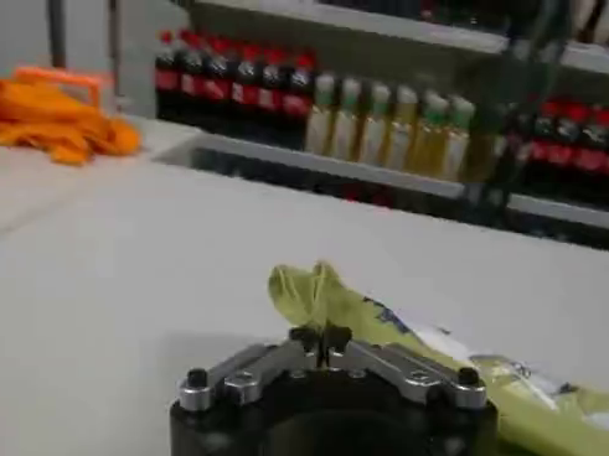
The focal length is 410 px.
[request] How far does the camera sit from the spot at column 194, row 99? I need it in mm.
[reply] 1109mm.
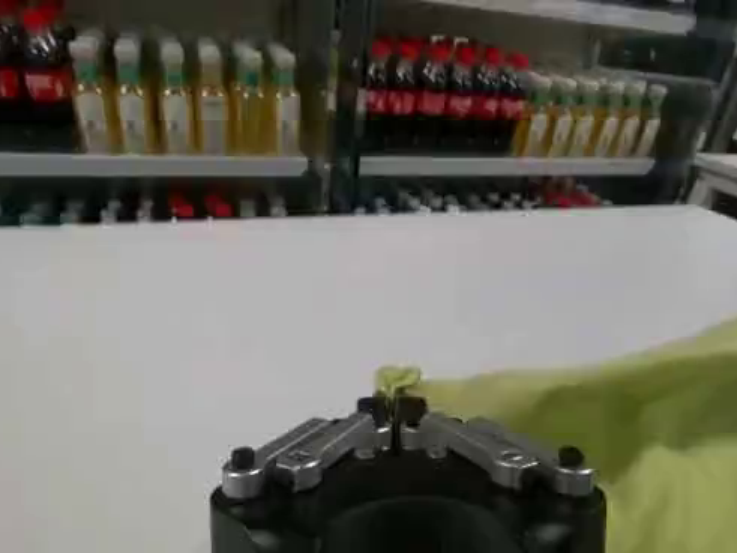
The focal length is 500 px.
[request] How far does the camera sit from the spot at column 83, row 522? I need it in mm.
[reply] 226mm.
